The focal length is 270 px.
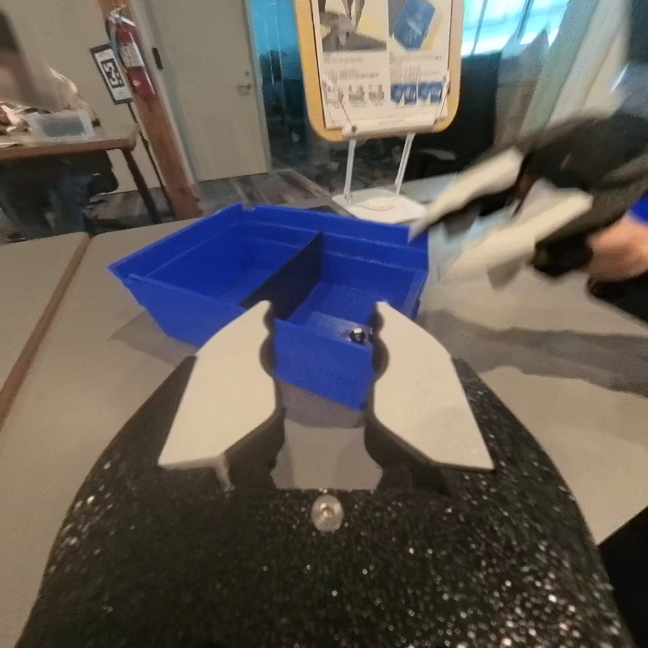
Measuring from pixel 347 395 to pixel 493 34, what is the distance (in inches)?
236.49

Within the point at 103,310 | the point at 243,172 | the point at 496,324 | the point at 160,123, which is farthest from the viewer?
the point at 243,172

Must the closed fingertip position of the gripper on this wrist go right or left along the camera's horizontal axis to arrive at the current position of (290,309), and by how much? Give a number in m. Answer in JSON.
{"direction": "left", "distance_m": 0.043}

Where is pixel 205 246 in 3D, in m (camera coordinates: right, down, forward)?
(-0.163, -0.107, 0.374)

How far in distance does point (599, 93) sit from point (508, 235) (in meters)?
4.816

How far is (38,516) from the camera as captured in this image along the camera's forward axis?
0.204 meters

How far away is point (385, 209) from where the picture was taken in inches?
24.61

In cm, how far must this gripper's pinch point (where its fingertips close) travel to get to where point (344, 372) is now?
9.2

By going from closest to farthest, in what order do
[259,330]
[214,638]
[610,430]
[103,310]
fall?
[214,638], [259,330], [610,430], [103,310]

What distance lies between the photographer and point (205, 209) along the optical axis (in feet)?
8.574

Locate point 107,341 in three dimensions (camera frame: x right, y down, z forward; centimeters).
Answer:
(-26.9, 2.2, 33.9)

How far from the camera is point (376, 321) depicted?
12.0 cm

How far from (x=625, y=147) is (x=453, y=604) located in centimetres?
25.6

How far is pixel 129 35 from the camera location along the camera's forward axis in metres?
1.598

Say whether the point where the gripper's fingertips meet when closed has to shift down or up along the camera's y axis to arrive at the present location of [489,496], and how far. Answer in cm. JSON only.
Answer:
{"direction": "down", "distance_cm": 4.4}

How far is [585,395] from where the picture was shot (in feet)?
0.866

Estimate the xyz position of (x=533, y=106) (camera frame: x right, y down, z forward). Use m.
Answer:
(2.579, -2.679, 3.349)

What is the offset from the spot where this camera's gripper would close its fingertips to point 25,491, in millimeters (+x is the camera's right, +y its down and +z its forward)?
(-238, 143, 73)

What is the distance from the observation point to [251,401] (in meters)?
0.076

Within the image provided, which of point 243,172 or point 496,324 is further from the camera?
point 243,172

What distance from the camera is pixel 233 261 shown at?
42.0cm

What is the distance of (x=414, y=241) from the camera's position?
33.0 centimetres

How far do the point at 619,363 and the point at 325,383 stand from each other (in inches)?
12.46

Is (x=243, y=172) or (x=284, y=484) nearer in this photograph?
(x=284, y=484)

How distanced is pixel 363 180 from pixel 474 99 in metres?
1.910

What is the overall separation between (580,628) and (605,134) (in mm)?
259

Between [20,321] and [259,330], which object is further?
[20,321]
